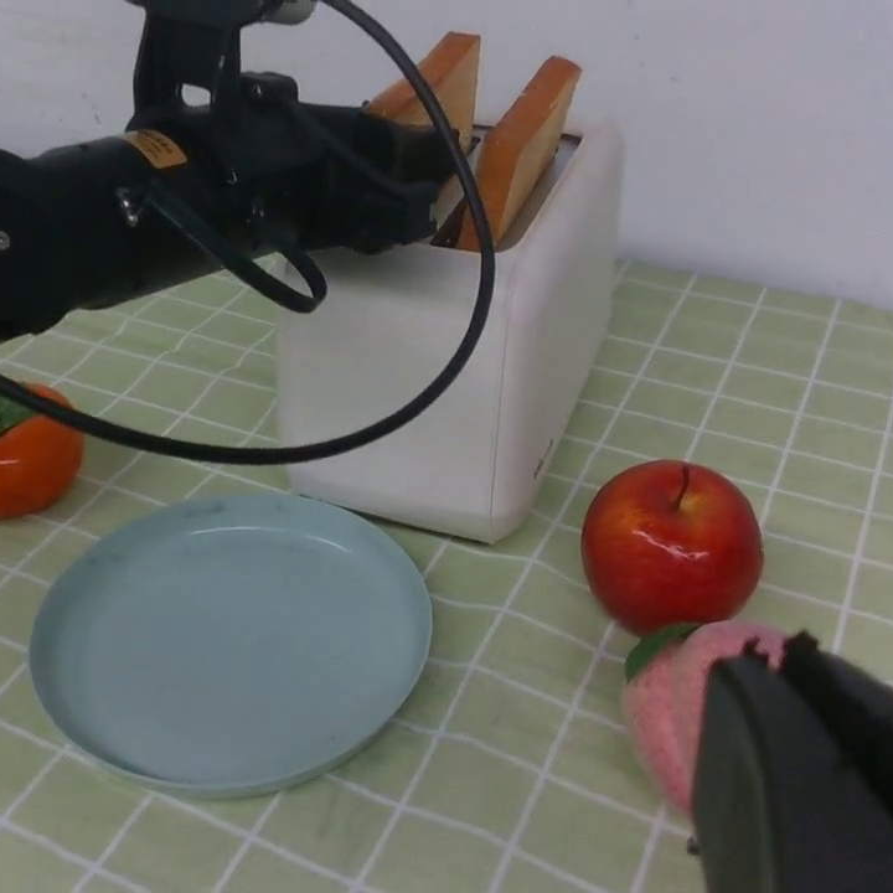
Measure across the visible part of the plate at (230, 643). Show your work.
Real span: about 18.8 cm
Edge pixels: (30, 646), (428, 646)
Span in the image = 428 - 30 = 398 px
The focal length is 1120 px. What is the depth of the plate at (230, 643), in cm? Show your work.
Distance = focal length * real span / span in the image = 1120 * 18.8 / 398 = 52.9 cm
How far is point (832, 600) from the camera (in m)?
0.560
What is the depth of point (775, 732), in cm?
9.4
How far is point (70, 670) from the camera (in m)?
0.532
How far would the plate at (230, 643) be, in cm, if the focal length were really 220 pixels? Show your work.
Distance = focal length * real span / span in the image = 220 * 18.8 / 398 = 10.4 cm
